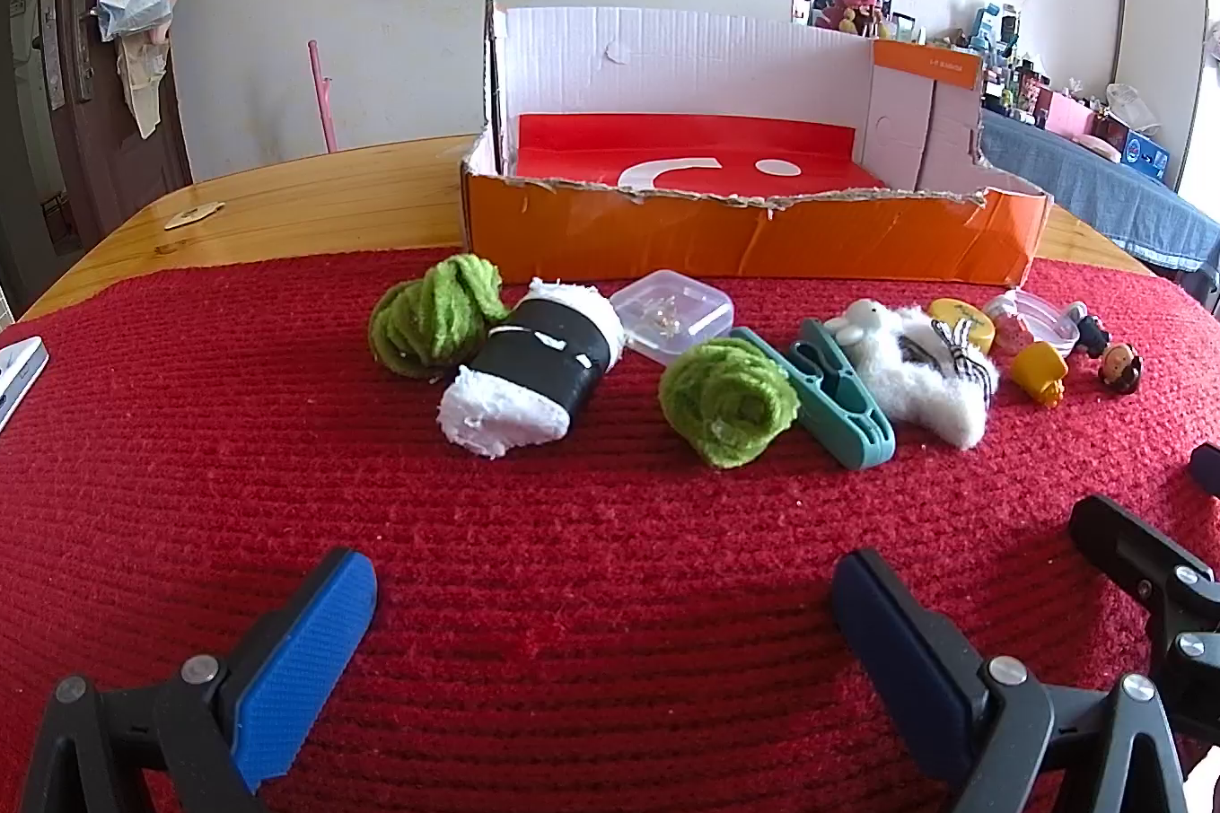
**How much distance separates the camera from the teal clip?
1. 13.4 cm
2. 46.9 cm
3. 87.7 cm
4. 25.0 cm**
1.

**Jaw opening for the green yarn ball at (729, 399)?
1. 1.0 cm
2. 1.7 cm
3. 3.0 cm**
3.

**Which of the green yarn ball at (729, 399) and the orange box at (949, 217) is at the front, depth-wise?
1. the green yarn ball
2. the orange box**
1.

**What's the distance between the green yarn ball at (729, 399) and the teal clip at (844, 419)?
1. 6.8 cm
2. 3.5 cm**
2.

